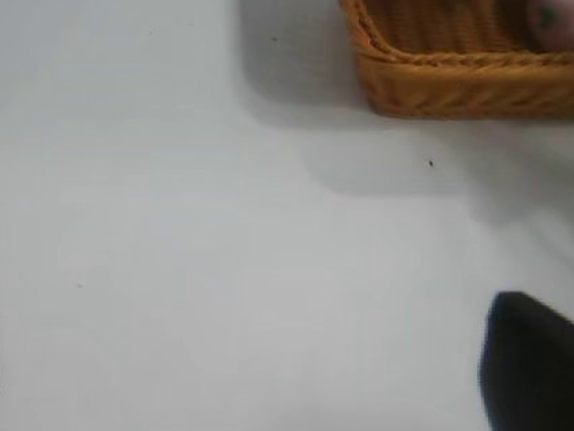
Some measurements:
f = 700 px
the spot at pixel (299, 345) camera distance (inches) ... 13.8
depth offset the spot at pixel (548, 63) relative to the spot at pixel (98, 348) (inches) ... 2.0
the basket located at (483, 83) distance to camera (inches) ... 15.6
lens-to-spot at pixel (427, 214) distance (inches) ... 15.9
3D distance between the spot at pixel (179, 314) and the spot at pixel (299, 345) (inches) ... 2.4
